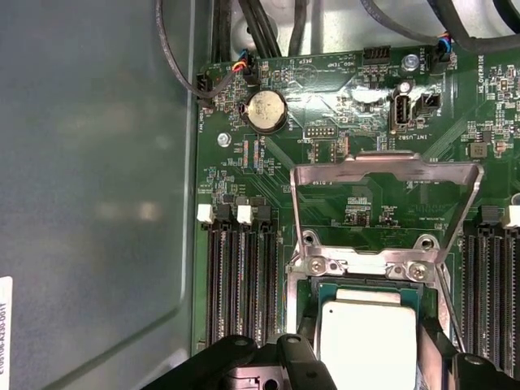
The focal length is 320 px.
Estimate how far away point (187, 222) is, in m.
0.173
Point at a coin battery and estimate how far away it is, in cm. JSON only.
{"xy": [267, 110], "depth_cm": 16.5}
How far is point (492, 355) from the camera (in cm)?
14.1
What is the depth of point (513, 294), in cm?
13.9
